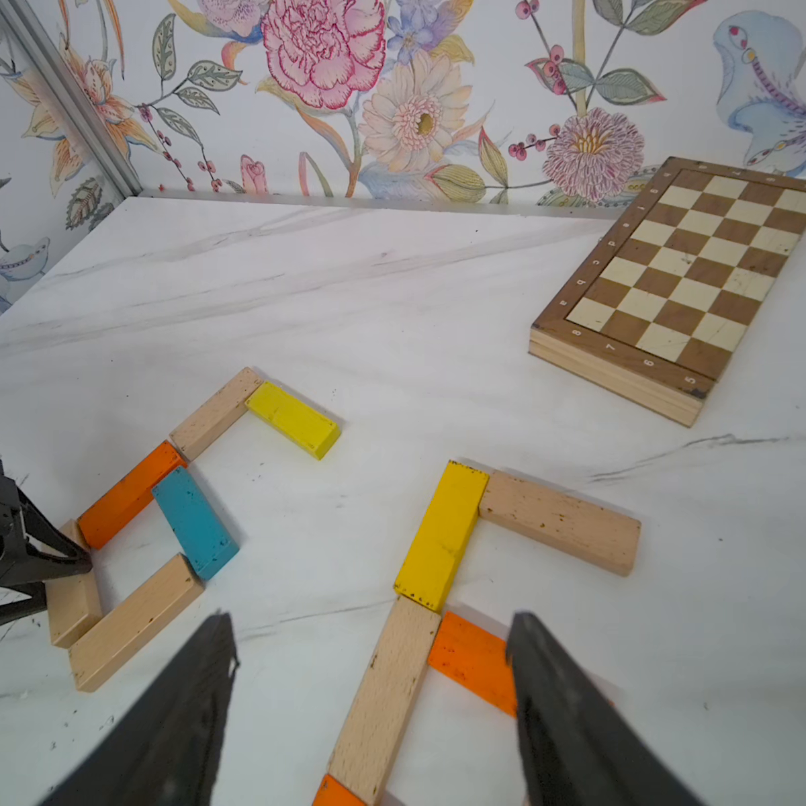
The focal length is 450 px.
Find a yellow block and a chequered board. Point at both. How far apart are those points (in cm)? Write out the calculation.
Yellow block: pixel (437, 549), depth ≈ 28.5 cm
Chequered board: pixel (674, 281), depth ≈ 34.3 cm
Gap across the image ≈ 25.6 cm
Depth gap = 34.3 - 28.5 = 5.8 cm
Distance = sqrt(gap across the image^2 + depth gap^2) = sqrt(25.6^2 + 5.8^2) = 26.2 cm
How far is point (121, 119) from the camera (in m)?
0.68
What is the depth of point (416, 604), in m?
0.27
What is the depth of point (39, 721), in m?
0.29
